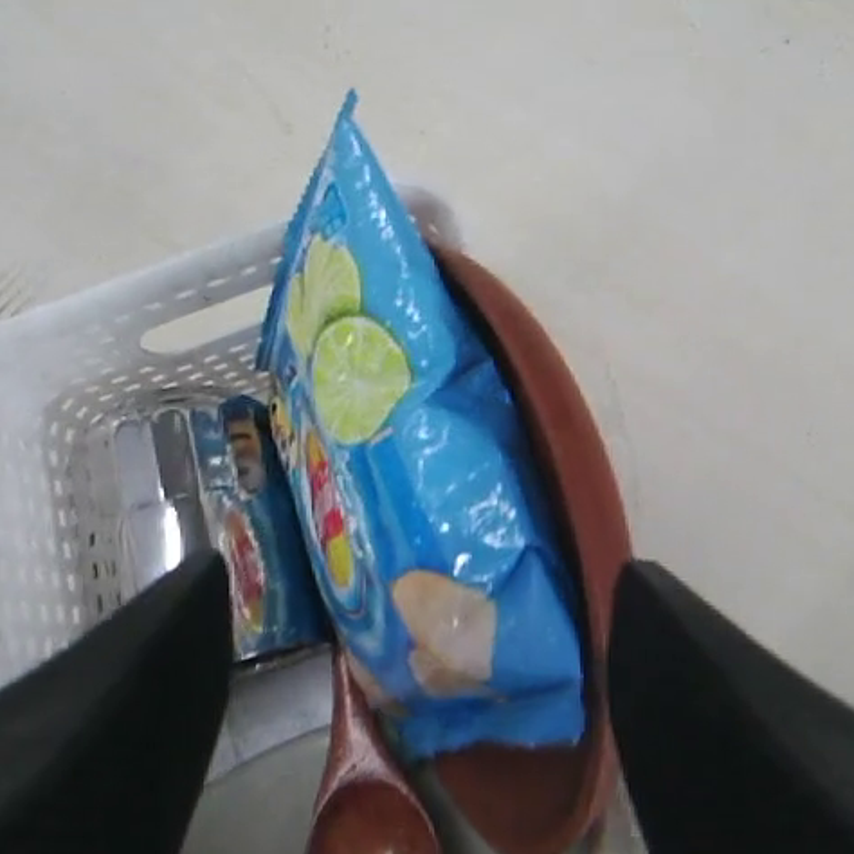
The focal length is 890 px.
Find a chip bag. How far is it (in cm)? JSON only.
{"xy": [402, 442], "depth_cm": 17.4}
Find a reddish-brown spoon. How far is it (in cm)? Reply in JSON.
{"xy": [370, 820], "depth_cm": 24.5}
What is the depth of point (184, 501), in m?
0.249
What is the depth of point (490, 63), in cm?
34.2
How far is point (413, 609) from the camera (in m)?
0.175
